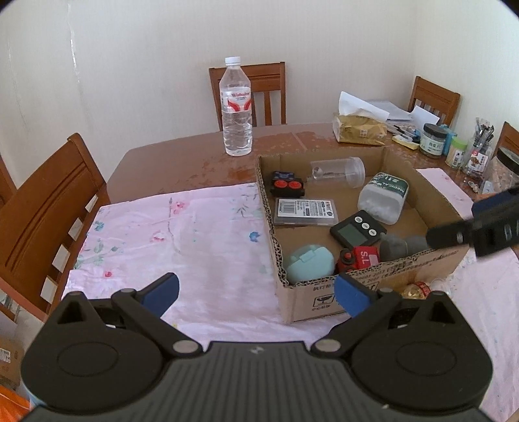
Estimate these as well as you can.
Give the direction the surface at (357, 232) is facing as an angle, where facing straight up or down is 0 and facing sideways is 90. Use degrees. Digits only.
8
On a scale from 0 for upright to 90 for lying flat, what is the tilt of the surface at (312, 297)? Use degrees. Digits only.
1
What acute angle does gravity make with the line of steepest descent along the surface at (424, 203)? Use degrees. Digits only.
1
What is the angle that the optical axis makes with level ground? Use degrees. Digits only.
39
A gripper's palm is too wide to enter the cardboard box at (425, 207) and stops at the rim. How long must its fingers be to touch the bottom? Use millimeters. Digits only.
62
